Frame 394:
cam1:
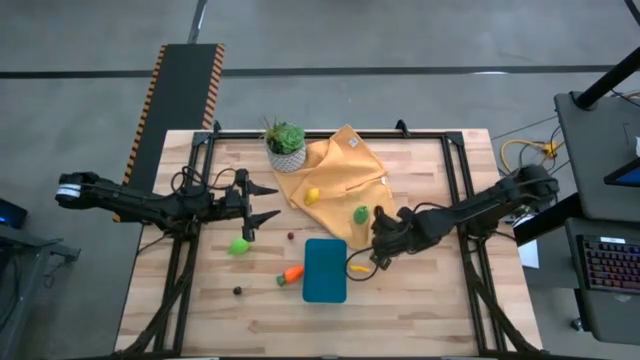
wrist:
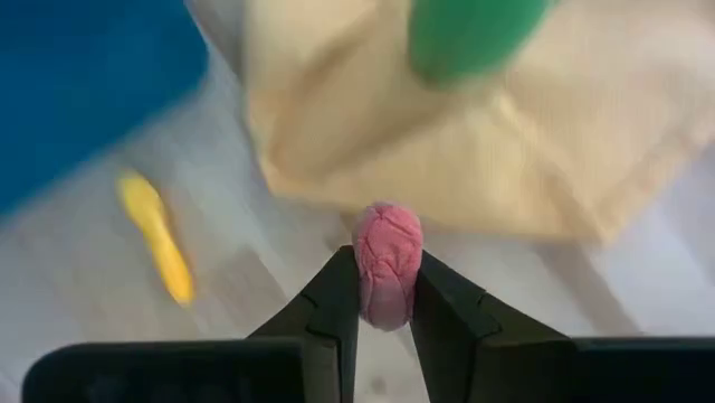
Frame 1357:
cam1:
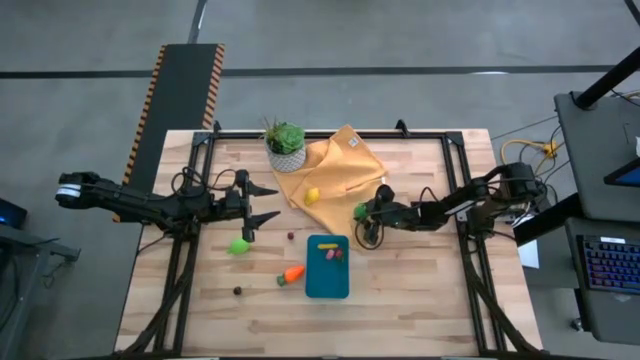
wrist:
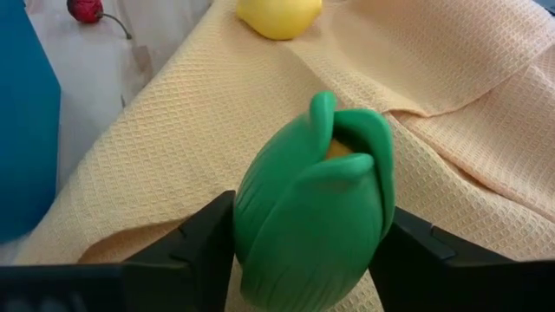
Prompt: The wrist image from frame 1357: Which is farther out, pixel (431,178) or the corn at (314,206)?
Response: It's pixel (431,178).

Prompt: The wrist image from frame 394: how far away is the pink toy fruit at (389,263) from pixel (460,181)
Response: ~0.084 metres

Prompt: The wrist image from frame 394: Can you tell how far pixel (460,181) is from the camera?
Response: The camera is 0.164 metres from pixel (460,181).

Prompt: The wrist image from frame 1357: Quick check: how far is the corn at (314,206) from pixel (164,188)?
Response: Estimated: 0.090 metres.

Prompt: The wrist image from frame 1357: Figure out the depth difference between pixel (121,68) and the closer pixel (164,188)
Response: Around 0.061 metres deeper.

